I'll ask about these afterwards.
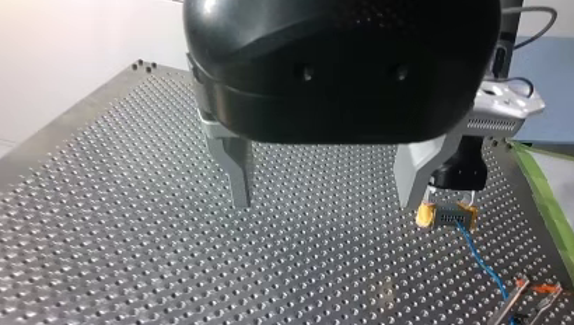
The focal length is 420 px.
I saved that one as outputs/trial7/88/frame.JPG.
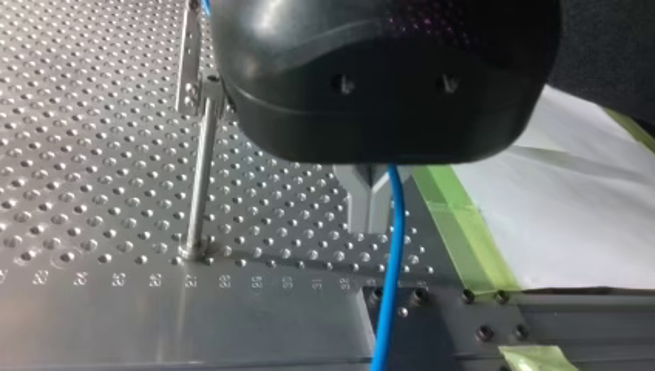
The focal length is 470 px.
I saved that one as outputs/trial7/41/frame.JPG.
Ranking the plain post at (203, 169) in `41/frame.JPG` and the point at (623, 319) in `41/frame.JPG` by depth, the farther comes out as the point at (623, 319) in `41/frame.JPG`.
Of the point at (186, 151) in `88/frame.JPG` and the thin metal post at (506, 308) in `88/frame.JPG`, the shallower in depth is the thin metal post at (506, 308) in `88/frame.JPG`.
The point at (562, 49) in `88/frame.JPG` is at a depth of 118 cm.
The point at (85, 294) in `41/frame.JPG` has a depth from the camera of 26 cm.
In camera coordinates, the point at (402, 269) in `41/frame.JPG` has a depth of 34 cm.
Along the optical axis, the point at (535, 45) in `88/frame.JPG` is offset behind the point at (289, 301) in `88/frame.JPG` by 74 cm.
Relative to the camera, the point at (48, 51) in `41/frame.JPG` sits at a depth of 43 cm.
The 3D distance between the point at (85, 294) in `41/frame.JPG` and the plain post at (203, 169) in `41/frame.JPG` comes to 10 cm.
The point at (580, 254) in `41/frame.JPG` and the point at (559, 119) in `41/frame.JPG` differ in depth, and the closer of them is the point at (580, 254) in `41/frame.JPG`.
